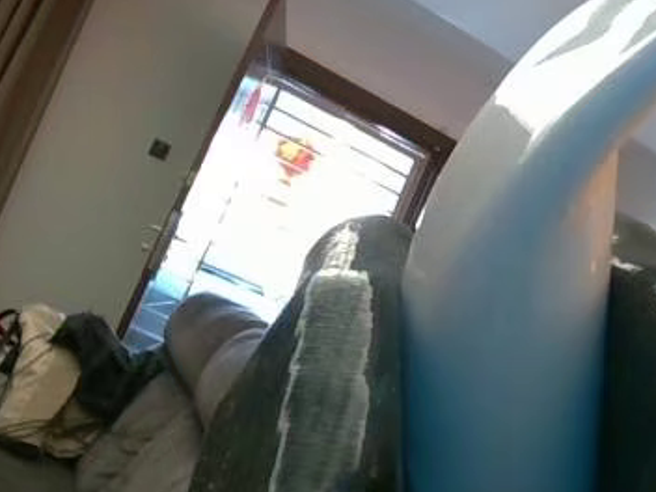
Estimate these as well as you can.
Input: How far is the spot at <614, 314> from me, looking through this camera? Round it. Use a full sentence.
Output: From the lens, the spot at <614, 314> is about 0.07 metres away.
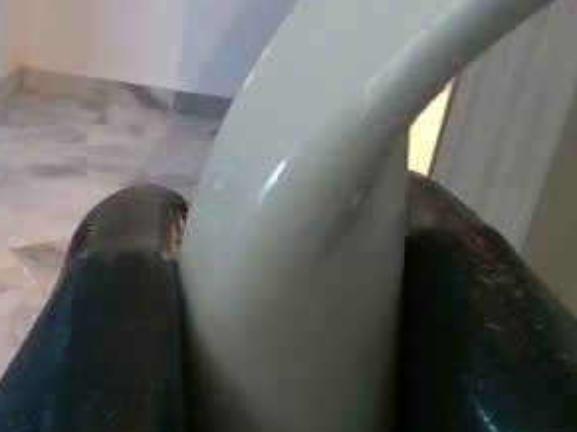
Input: How far is the spot at <532, 76> from me, looking through this camera? Round it. Use a full sentence.
Output: From the lens, the spot at <532, 76> is about 0.76 metres away.
